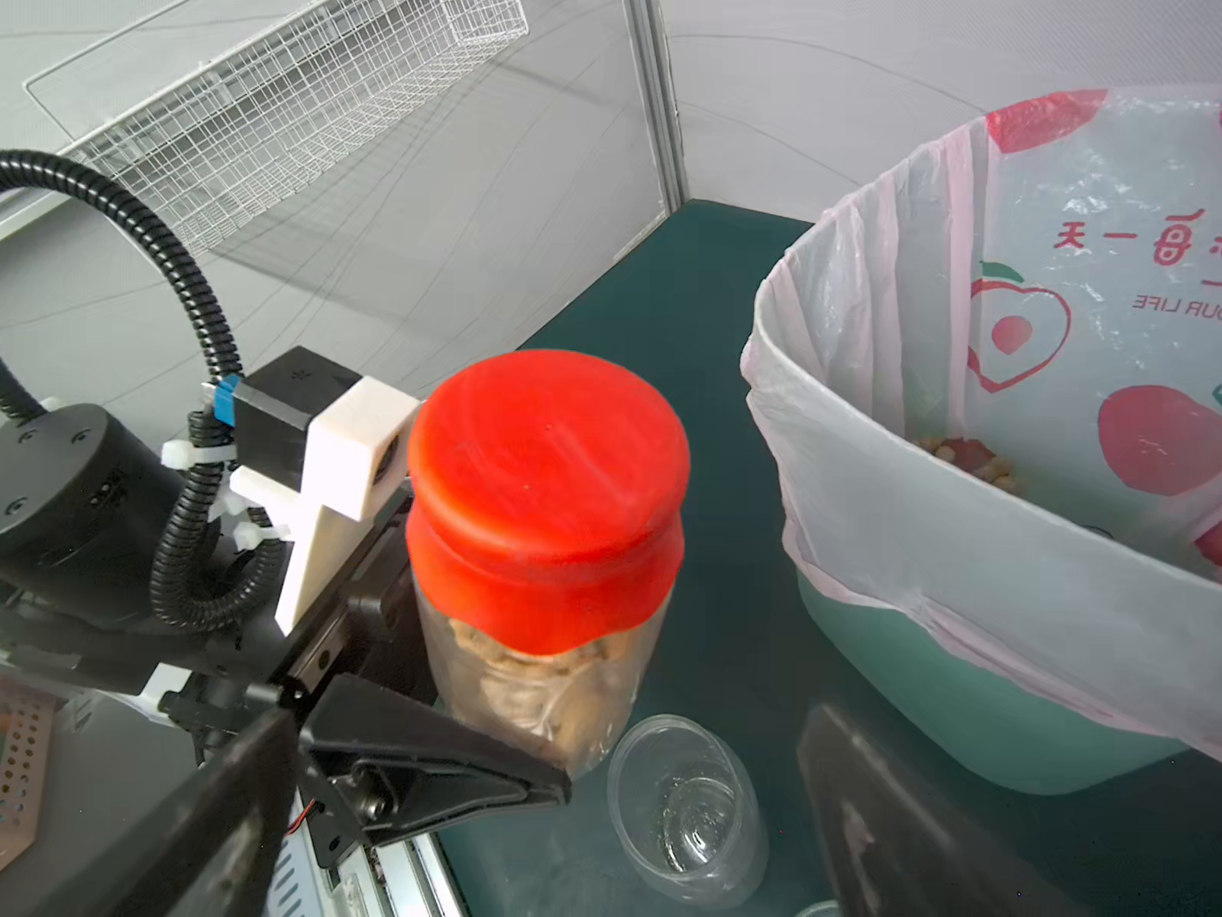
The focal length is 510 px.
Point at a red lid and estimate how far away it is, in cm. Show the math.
Pixel: (550, 450)
Edges: (538, 654), (554, 351)
Size in the image = √((554 − 538)² + (654 − 351)²) = 303 px
Actual size ≈ 6.4 cm
Distance from the camera = focal length × actual size ÷ size in the image = 510 × 6.4 ÷ 303 = 10.8 cm
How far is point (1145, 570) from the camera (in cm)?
12.6
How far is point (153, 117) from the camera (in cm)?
45.7
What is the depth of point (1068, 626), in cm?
15.1
